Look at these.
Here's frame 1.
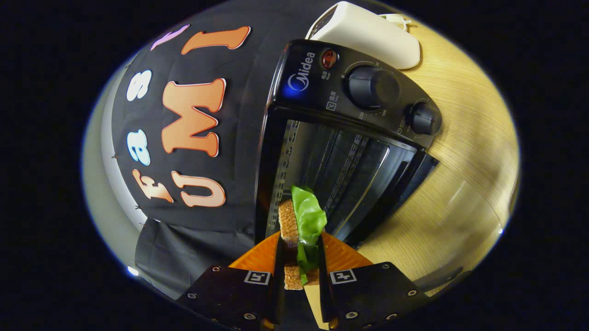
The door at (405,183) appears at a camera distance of 14 cm.
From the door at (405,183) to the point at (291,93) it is 16 cm.
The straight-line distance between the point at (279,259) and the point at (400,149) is 16 cm.
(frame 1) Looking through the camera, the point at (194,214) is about 81 cm away.
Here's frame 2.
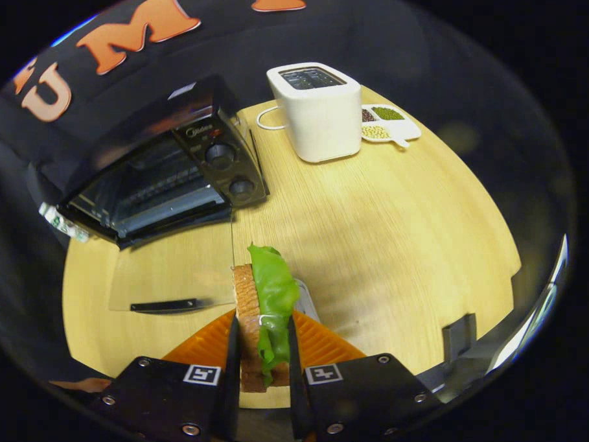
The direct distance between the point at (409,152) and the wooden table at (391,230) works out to 19 cm.
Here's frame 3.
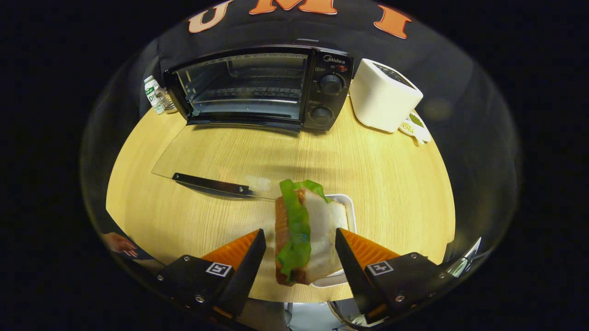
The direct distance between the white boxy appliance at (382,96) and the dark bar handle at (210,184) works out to 35 cm.
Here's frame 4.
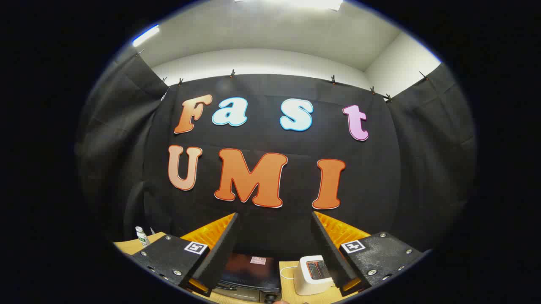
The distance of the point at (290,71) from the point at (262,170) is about 191 cm.
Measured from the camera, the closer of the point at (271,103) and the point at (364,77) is the point at (271,103).
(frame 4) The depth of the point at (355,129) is 75 cm.
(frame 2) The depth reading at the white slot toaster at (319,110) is 25 cm.
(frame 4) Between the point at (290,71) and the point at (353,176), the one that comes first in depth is the point at (353,176).
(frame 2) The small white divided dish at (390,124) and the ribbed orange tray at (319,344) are 44 cm apart.
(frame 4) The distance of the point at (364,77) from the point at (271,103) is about 255 cm.
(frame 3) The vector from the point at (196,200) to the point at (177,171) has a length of 9 cm.
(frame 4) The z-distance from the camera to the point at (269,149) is 71 cm.
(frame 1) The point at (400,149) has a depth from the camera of 13 cm.
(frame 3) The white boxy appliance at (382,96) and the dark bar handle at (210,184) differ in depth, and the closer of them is the dark bar handle.
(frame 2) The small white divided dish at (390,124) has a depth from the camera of 36 cm.
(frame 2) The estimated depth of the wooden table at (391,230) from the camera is 28 cm.
